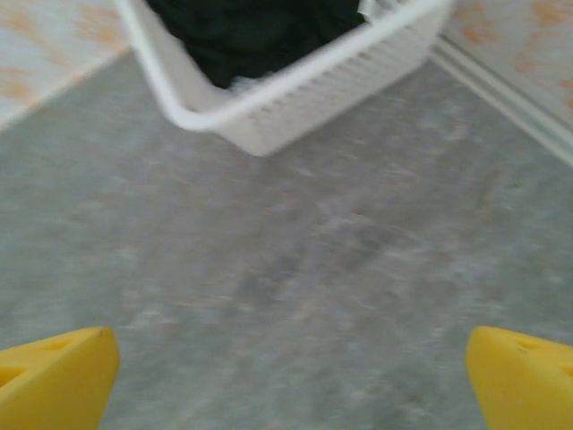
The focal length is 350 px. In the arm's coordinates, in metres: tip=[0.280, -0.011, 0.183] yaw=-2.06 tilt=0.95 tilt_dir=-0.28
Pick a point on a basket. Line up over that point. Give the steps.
Basket: at (261, 118)
Going straight down, the gripper lands at: (360, 370)
Error right in the image ≈ -0.052 m
Error up in the image ≈ 0.176 m
Image right, in the arm's axes = (cos(yaw), sin(yaw)) = (cos(-2.06), sin(-2.06)) = (-0.470, -0.883)
Image up, in the arm's axes = (-sin(yaw), cos(yaw)) = (0.883, -0.470)
Move = error right * image right + error up * image up = -0.052 * (-0.470, -0.883) + 0.176 * (0.883, -0.470) = (0.180, -0.037) m
Target = tip + move = (0.280, -0.011) + (0.180, -0.037) = (0.460, -0.048) m
Distance to move = sqrt(0.180^2 + (-0.037)^2) = 0.184 m
Lined up before the move (within 0.02 m)? 0.184 >= 0.02, so no
